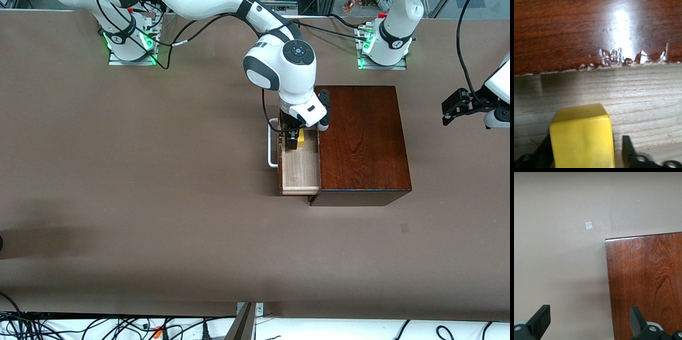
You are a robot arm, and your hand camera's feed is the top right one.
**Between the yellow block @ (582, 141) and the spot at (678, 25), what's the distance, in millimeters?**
The distance is about 104 mm.

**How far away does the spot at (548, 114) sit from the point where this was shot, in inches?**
6.7 in.

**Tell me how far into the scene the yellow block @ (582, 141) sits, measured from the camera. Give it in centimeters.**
Approximately 12.6 cm.

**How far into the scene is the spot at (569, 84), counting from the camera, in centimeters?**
Roughly 16.9 cm.

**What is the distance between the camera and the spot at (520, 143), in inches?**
Approximately 6.6 in.

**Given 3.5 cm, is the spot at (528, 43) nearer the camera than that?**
No.

